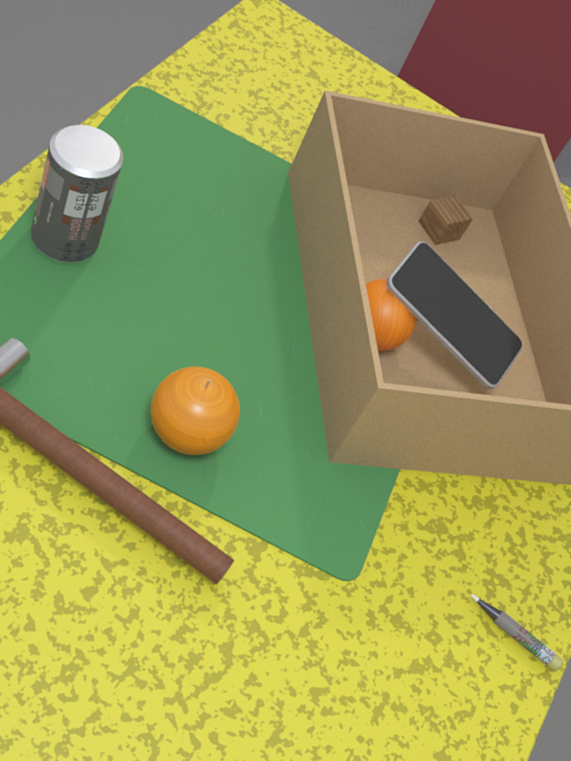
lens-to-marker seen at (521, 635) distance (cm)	99.9
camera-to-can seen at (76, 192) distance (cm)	101.8
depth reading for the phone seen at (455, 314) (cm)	112.2
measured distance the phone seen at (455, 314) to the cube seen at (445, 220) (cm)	17.2
